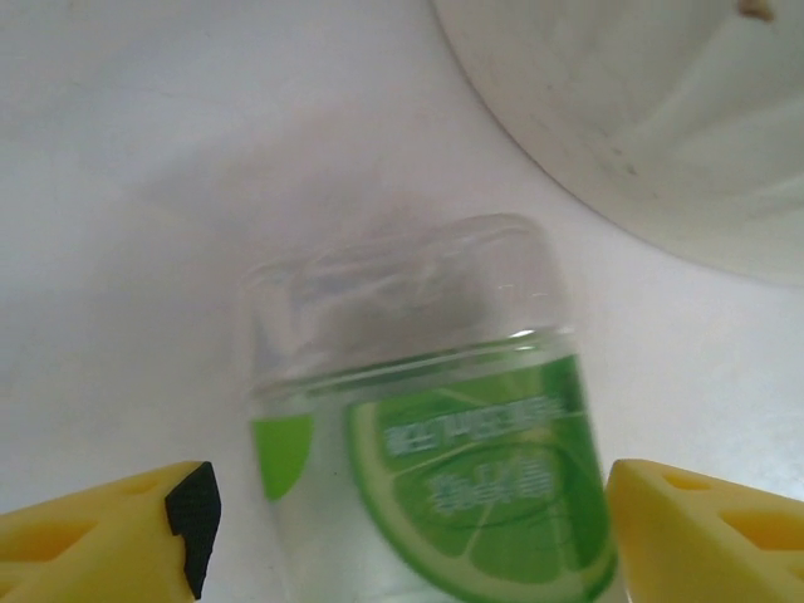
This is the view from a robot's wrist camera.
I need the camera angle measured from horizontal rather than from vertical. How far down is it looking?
87°.
